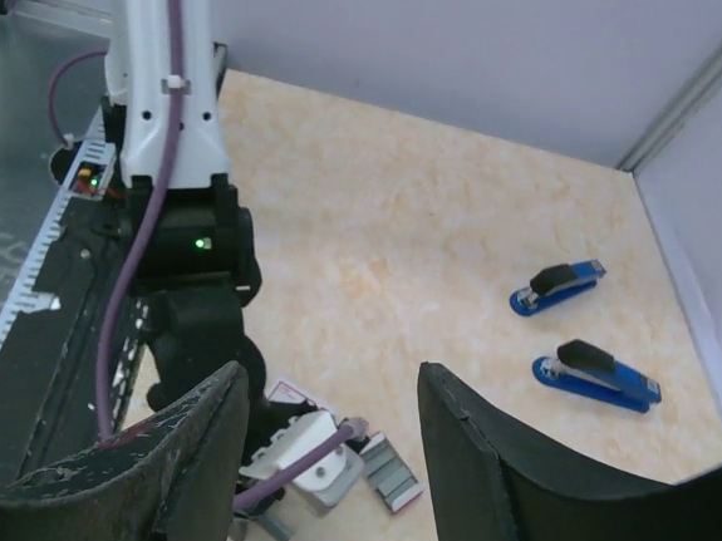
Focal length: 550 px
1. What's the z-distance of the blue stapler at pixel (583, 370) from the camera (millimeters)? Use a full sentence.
The camera sees the blue stapler at pixel (583, 370) at a depth of 611 mm.
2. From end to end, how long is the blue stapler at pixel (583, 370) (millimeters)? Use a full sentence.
The physical length of the blue stapler at pixel (583, 370) comes to roughly 138 mm.
